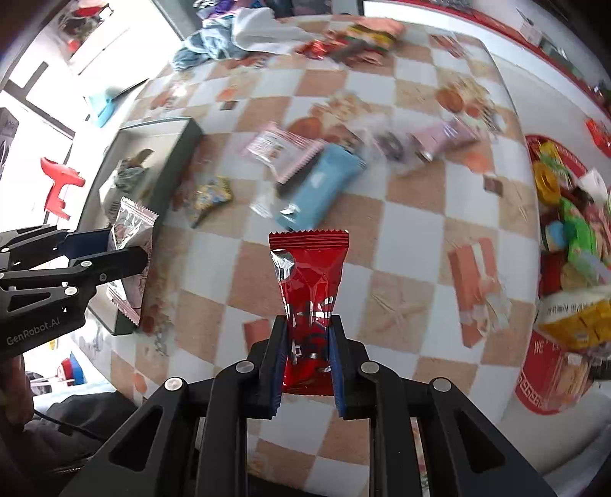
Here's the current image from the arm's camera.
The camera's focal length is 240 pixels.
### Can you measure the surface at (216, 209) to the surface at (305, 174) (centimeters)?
10.3

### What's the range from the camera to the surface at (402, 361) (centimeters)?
18.2

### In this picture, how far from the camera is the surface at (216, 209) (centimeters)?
23.7

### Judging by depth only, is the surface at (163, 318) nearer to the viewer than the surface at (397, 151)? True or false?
False

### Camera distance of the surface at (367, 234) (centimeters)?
20.6

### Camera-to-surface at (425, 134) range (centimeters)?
19.8

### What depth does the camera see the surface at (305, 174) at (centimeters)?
21.1

